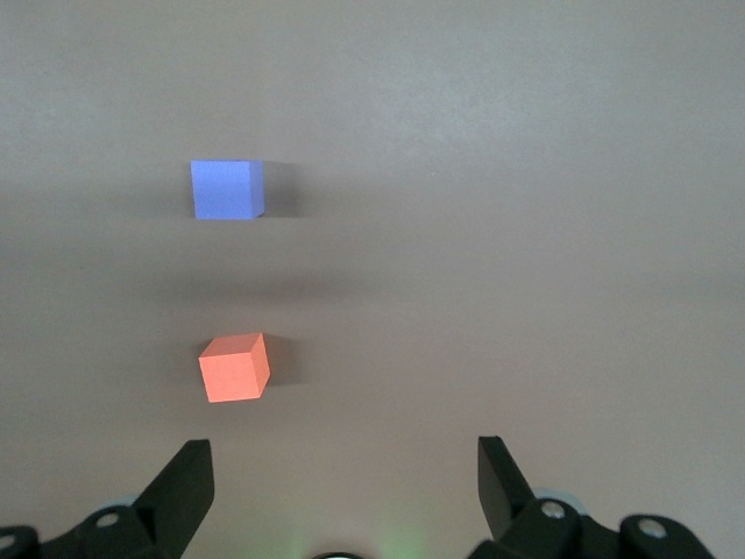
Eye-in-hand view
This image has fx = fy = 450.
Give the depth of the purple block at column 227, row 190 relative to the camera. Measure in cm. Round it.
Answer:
46 centimetres or so.
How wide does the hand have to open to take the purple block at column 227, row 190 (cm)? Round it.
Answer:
Probably around 8 centimetres.
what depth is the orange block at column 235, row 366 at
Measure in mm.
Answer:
Maybe 522 millimetres.
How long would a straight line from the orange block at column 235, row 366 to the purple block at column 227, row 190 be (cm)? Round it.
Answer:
Roughly 20 centimetres in a straight line.
